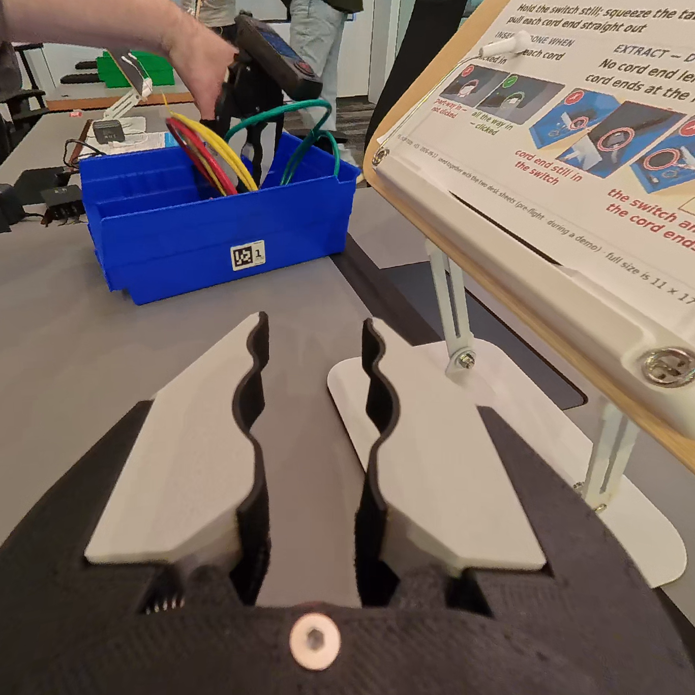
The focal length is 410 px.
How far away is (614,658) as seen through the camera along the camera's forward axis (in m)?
0.05

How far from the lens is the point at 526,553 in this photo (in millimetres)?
65

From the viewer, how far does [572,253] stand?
0.515 feet

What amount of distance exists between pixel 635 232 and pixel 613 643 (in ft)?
0.44

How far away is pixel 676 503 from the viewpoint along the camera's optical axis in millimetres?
285

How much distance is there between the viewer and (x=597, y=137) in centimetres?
17.8

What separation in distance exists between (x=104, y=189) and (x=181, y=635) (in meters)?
0.57

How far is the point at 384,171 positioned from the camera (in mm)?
235

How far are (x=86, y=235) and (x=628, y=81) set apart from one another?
61.6 cm

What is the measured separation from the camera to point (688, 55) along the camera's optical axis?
0.558 feet

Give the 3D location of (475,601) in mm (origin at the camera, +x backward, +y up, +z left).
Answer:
(-61, -38, -18)

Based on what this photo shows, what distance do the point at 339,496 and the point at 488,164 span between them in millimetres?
212

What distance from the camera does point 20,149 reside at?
3.518 ft

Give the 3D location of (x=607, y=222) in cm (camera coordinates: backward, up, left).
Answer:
(-15.6, 4.4, -9.1)

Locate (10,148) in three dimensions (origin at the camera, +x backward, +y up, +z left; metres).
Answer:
(-1.722, 0.888, 1.517)

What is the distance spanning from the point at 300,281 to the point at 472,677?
45.8 cm

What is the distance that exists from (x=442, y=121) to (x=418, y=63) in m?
1.02

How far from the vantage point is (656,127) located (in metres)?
0.16
